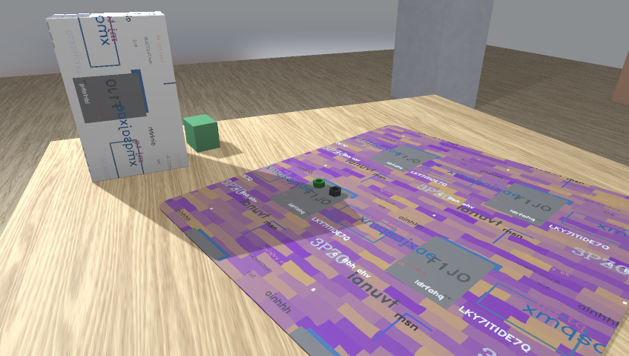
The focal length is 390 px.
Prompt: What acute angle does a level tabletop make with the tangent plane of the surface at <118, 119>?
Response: 90 degrees

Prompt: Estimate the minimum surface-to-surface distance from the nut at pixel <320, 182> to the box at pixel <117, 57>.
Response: 17.5 cm

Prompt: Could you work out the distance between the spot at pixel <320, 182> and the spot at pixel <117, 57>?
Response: 26.9 cm

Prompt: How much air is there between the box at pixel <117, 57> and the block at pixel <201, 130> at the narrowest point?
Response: 1.4 cm

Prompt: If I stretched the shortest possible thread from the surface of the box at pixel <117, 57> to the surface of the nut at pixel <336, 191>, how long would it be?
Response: 20.0 cm

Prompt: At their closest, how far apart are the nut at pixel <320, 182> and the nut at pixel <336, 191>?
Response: 1.4 cm

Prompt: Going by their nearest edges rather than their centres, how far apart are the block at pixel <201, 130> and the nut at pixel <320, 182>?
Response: 18.6 cm

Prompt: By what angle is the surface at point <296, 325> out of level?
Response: 0 degrees

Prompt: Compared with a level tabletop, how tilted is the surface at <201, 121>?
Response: 1 degree

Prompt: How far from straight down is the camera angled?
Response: 64 degrees

